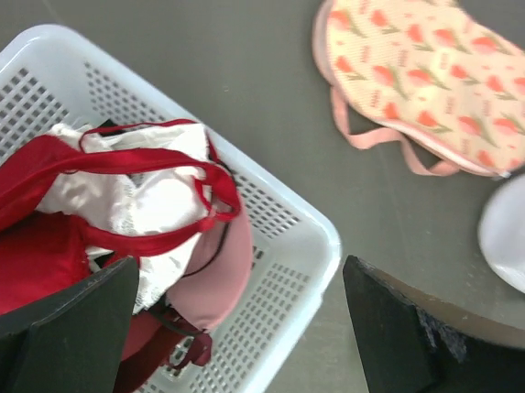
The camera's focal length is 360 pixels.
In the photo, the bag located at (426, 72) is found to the right of the gripper.
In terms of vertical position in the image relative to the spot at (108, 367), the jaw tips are further up.
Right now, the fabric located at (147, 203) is 13cm from the gripper tips.
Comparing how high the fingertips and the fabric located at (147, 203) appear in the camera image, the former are lower.
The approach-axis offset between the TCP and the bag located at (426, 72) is 34cm.
